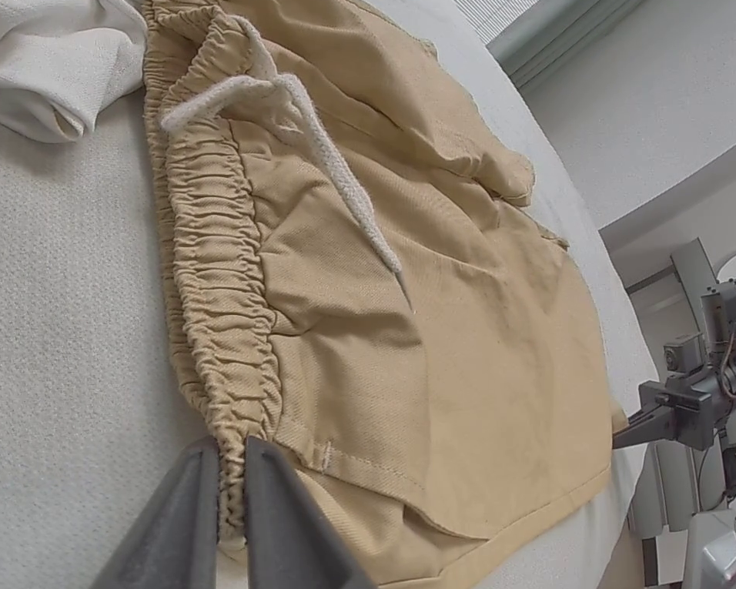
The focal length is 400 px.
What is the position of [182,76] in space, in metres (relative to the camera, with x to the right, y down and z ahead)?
(-0.063, -0.080, 0.119)

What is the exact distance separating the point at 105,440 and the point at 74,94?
100 millimetres

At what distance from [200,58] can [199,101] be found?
0.017 meters

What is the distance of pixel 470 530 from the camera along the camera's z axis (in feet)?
0.560

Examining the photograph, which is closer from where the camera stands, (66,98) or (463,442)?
(66,98)

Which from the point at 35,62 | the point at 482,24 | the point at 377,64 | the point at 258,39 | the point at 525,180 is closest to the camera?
the point at 35,62

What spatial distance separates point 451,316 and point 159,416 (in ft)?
0.562

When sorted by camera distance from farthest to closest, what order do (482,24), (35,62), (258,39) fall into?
(482,24) > (258,39) > (35,62)

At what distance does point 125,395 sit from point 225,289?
4.1 cm

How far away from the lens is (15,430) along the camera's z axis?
0.066 m

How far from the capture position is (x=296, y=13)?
0.499 ft

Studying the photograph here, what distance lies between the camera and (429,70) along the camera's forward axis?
386mm

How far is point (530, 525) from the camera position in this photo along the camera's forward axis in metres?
0.211

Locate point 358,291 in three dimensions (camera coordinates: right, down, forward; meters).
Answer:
(-0.003, -0.001, 0.134)

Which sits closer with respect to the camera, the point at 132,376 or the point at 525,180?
the point at 132,376

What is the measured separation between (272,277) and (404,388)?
55 millimetres

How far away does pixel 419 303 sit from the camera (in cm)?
21.1

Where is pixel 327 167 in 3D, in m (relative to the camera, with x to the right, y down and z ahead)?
(-0.013, -0.044, 0.135)

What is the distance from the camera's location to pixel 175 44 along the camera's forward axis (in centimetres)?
11.9

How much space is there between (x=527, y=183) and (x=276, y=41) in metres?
0.314

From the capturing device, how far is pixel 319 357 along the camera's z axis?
0.401 feet

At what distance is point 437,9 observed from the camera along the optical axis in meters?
0.827

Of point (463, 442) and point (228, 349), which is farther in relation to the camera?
point (463, 442)
